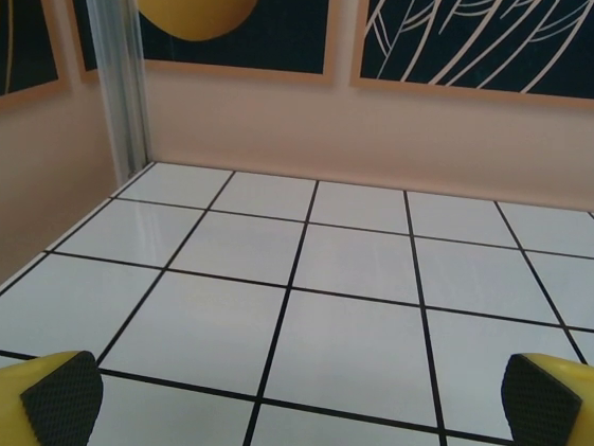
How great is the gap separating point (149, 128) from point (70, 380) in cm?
49.9

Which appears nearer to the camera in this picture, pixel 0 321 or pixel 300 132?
pixel 0 321

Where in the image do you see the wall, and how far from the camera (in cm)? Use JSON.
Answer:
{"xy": [382, 132], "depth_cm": 49.4}

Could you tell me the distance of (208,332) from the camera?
27.6 centimetres

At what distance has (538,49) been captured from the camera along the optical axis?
427mm

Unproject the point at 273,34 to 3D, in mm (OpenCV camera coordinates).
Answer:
(-26, -210, 462)

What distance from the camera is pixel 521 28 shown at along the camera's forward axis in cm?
42.1

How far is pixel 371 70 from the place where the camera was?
1.521 feet

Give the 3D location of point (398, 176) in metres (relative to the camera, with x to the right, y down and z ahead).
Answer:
(0.125, -0.057, 0.515)

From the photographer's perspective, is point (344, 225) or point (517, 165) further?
point (517, 165)

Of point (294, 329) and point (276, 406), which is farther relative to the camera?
point (294, 329)

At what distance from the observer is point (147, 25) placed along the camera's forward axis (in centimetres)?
48.0

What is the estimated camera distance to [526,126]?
465mm

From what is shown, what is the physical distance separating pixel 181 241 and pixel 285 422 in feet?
0.642

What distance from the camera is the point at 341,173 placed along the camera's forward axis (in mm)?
524

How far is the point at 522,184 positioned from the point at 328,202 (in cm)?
24.1

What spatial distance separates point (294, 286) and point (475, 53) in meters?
0.319

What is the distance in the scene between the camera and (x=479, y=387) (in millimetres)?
249
